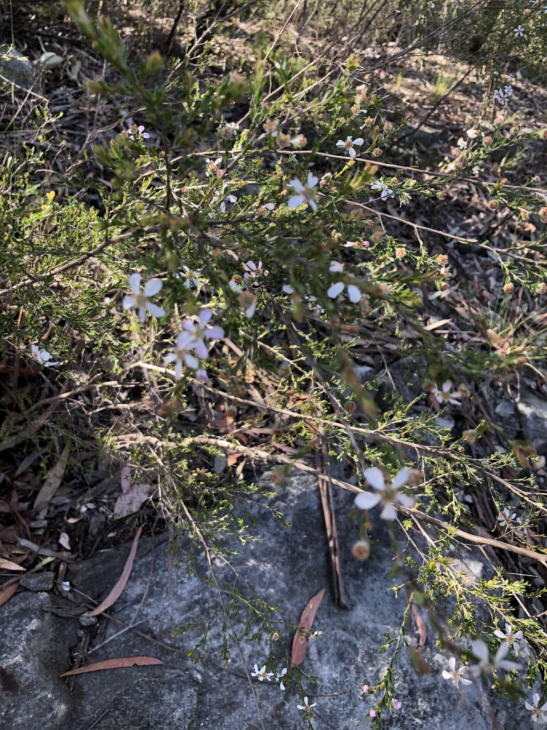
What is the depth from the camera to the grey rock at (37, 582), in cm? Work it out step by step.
Opposite edges: (19, 581), (53, 581)
True size across the view ~ 3.6 cm
Apparent size = 53 - 19 = 34 px
Focal length ~ 590 px
Depth = focal length * true size / apparent size = 590 * 3.6 / 34 = 62.5 cm
